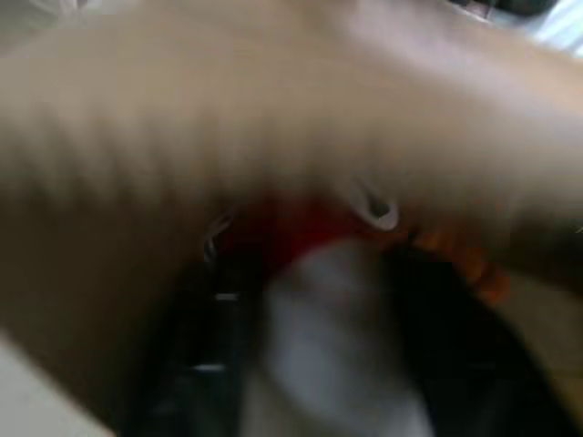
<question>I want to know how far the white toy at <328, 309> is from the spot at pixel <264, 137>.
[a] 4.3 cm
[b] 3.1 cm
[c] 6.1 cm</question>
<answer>[a] 4.3 cm</answer>
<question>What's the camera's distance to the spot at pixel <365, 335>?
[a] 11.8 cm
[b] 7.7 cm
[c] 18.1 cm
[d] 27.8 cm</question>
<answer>[b] 7.7 cm</answer>
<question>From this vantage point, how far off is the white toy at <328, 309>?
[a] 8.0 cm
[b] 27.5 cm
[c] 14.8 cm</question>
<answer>[a] 8.0 cm</answer>
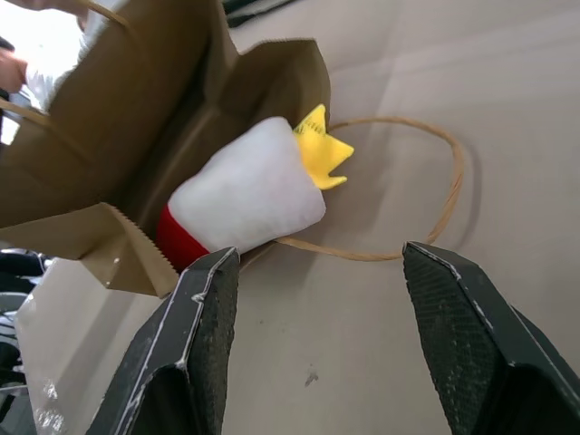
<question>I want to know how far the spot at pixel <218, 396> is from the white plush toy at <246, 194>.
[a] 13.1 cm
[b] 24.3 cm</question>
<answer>[a] 13.1 cm</answer>
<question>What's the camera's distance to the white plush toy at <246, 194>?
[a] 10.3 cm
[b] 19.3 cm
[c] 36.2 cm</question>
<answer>[b] 19.3 cm</answer>
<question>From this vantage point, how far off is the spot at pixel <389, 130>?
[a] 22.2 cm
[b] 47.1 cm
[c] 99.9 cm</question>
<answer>[a] 22.2 cm</answer>
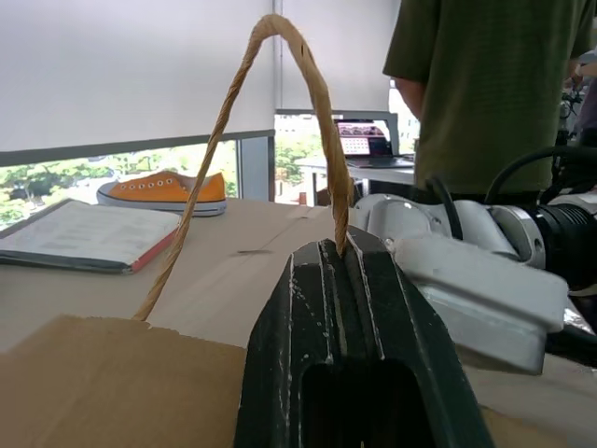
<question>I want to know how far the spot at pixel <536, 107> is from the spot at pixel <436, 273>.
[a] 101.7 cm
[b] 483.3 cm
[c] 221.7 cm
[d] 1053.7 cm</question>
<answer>[a] 101.7 cm</answer>
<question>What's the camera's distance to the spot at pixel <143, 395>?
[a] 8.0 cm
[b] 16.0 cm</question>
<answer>[a] 8.0 cm</answer>
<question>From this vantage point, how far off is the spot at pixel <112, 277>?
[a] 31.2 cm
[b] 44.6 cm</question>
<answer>[b] 44.6 cm</answer>
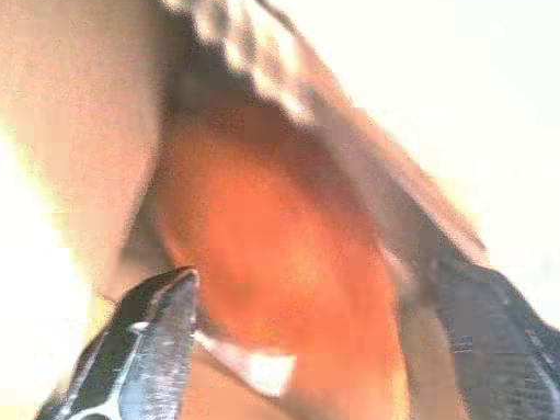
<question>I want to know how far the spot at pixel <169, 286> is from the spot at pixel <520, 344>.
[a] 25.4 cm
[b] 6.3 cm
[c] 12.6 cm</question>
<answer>[b] 6.3 cm</answer>
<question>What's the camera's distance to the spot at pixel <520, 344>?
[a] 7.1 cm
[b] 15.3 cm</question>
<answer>[a] 7.1 cm</answer>
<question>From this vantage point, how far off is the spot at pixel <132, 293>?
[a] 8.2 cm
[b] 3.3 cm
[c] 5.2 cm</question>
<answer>[a] 8.2 cm</answer>
